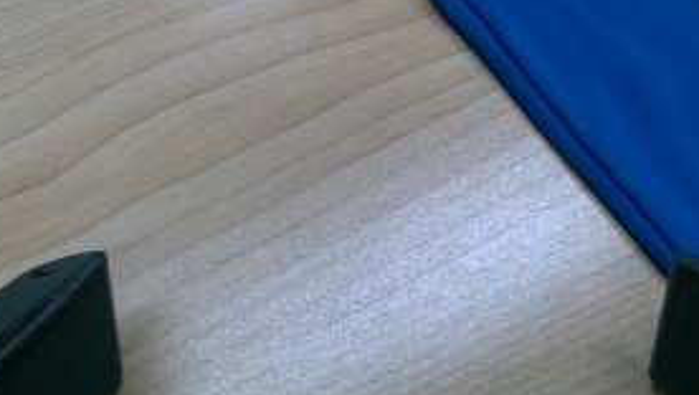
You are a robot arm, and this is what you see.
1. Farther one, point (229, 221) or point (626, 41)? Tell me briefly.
Point (626, 41) sits farther back.
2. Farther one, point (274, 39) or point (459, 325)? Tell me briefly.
Point (274, 39) sits farther back.
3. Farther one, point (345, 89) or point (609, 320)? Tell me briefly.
Point (345, 89) sits farther back.
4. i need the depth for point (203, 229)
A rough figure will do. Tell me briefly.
Roughly 11 centimetres from the viewpoint.
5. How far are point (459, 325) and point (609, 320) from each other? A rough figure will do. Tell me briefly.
Straight line: 3 centimetres.
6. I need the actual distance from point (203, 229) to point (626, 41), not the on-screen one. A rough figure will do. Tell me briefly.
Around 11 centimetres.
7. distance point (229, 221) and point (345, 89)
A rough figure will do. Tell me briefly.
approx 4 centimetres
